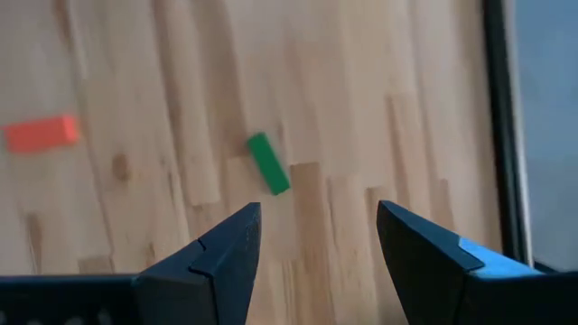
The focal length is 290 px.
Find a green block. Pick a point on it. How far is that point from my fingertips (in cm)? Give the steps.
Where the fingertips would meet: pixel (323, 212), depth ≈ 10.9 cm
Green block: pixel (274, 174), depth ≈ 34.9 cm
Forward = object depth - fingertip depth = 34.9 - 10.9 = 24.0 cm
Right of the fingertips ≈ -3.5 cm
Down from the fingertips ≈ -0.4 cm
Straight-line distance = √(forward² + right² + down²) = √(24.0² + (-3.5)² + (-0.4)²) = 24.3 cm
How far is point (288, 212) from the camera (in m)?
0.368
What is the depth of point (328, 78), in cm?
36.3
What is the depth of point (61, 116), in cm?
33.1
